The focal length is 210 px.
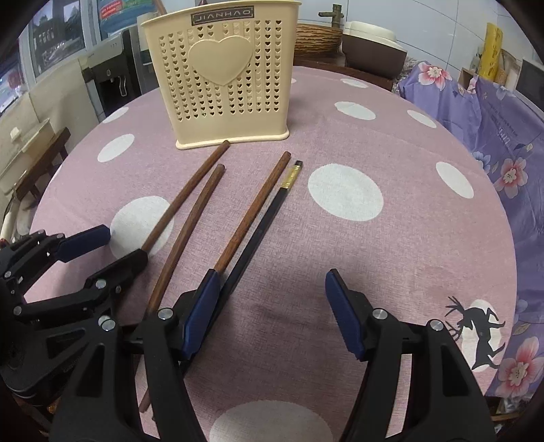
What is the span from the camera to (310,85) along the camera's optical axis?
0.357 metres

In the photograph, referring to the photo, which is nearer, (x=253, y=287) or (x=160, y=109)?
(x=253, y=287)

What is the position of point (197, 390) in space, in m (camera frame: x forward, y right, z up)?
(0.084, -0.043, -0.098)

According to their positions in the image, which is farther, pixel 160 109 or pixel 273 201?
pixel 160 109

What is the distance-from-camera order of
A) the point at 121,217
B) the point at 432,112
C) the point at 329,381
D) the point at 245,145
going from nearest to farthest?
the point at 329,381
the point at 121,217
the point at 245,145
the point at 432,112

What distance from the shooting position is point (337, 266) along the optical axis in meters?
0.134

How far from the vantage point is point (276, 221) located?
156 mm

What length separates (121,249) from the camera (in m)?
0.138

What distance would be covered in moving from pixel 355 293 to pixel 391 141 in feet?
0.774

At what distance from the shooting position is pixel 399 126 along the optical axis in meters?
0.268

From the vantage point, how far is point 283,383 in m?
0.089

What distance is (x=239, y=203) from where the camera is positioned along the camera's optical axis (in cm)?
16.7

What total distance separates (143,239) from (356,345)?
16.1 centimetres

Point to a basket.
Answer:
(316, 37)

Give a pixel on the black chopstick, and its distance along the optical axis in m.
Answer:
(258,235), 0.144 m

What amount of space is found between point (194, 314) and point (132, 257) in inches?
2.87

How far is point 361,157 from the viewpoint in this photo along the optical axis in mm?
208

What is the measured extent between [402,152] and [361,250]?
0.169m

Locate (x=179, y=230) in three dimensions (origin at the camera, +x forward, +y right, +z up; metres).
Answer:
(0.151, -0.072, -0.008)
